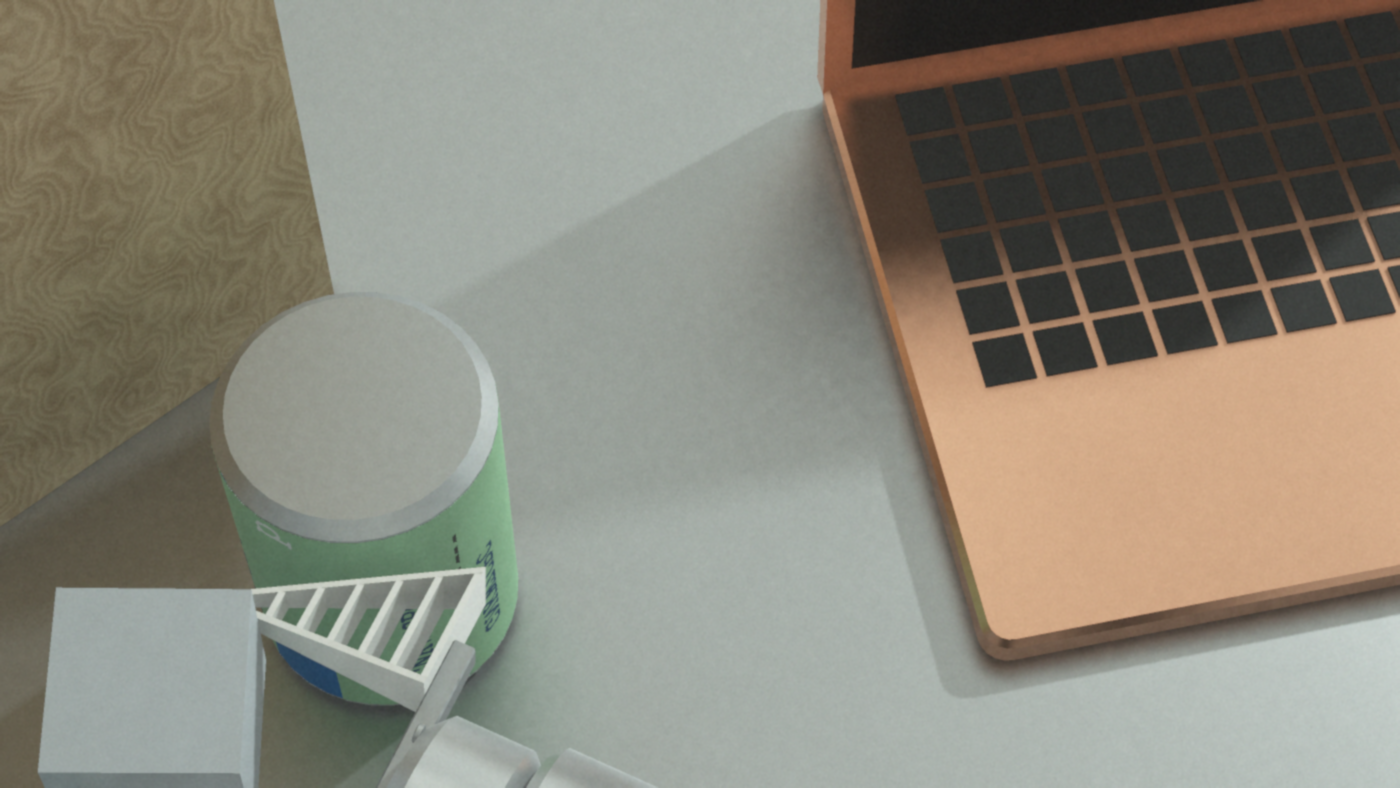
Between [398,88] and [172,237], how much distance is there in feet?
0.48

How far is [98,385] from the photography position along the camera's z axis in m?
0.76

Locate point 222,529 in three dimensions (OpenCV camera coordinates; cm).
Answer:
(-14.1, 4.0, 77.5)

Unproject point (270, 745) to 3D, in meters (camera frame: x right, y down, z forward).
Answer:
(-0.121, 0.099, 0.740)

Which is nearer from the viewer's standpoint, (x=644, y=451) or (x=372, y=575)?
(x=372, y=575)

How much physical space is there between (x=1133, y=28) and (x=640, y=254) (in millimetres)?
178

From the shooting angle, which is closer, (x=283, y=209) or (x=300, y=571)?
(x=300, y=571)

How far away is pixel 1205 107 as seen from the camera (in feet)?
2.76

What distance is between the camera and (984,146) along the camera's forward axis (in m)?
0.83

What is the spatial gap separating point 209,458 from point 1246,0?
1.189 ft

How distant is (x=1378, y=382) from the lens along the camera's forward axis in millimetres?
790

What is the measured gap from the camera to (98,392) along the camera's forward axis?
76.1 cm

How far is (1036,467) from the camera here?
2.541 ft

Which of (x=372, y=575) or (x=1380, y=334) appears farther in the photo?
(x=1380, y=334)

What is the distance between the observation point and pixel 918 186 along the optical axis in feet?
2.71

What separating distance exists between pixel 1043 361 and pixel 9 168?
0.31 meters

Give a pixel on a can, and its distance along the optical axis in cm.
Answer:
(366, 463), 66.1 cm

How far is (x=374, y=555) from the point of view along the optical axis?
662 millimetres
